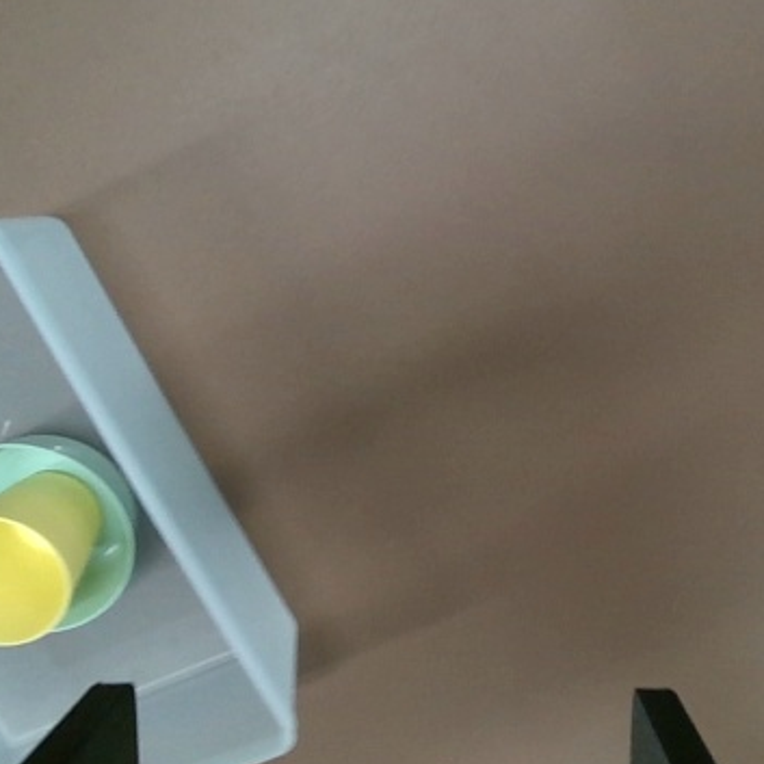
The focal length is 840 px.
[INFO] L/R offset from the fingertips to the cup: Left 217 mm
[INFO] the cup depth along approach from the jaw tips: 269 mm
